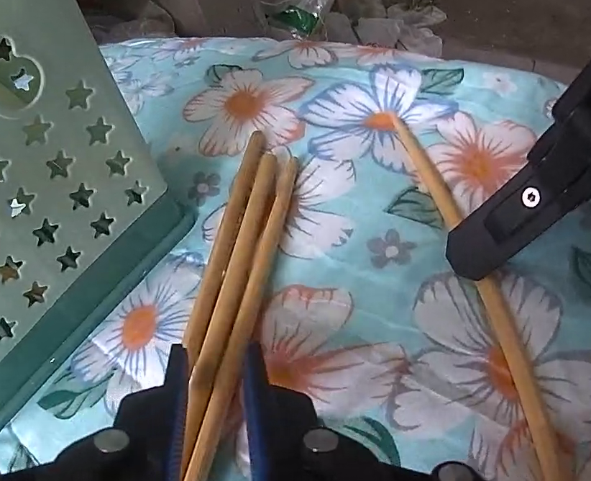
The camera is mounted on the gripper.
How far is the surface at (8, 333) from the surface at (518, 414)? 173 mm
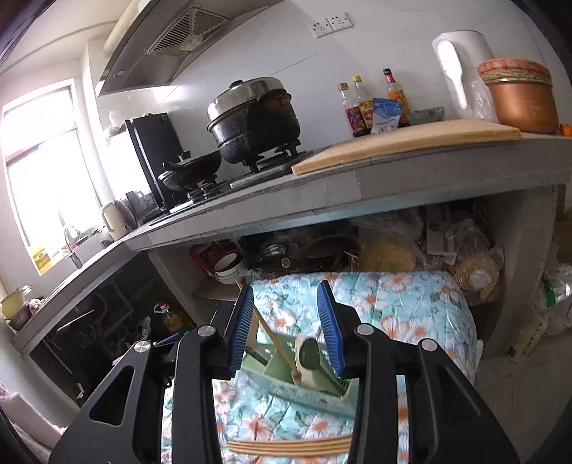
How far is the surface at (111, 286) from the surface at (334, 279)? 1357 mm
